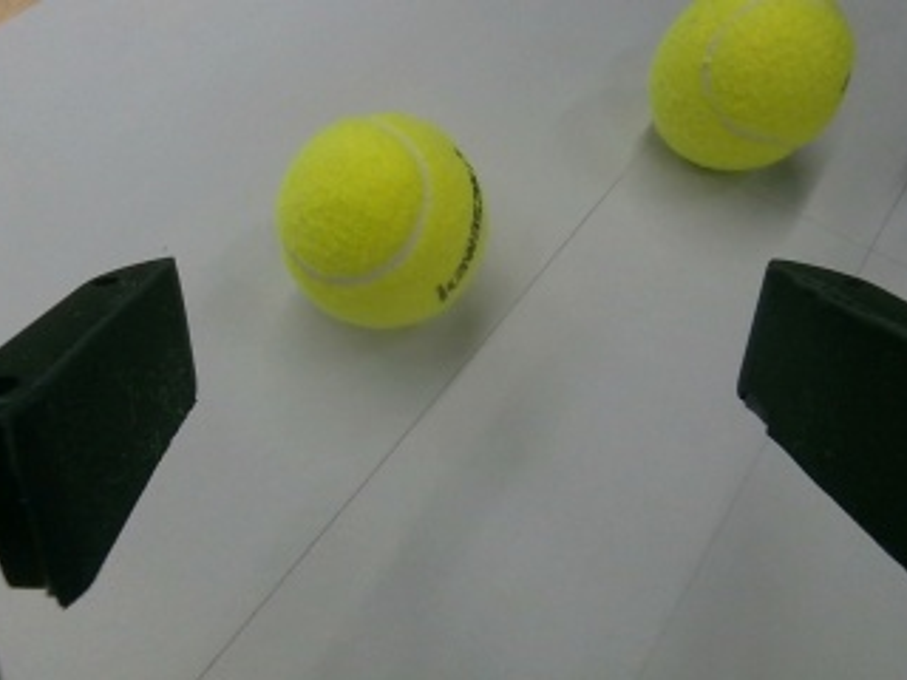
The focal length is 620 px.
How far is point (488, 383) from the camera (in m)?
0.205
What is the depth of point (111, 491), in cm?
7.5
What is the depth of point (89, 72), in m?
0.288
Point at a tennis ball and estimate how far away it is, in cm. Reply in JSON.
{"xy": [381, 196], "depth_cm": 16.5}
